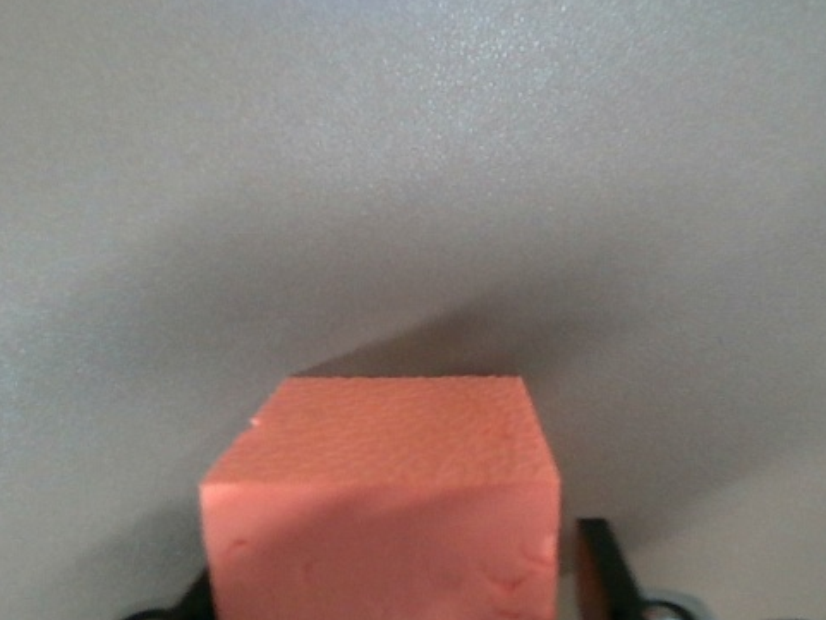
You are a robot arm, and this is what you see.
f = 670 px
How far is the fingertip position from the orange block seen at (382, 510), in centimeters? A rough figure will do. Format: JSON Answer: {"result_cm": 6}
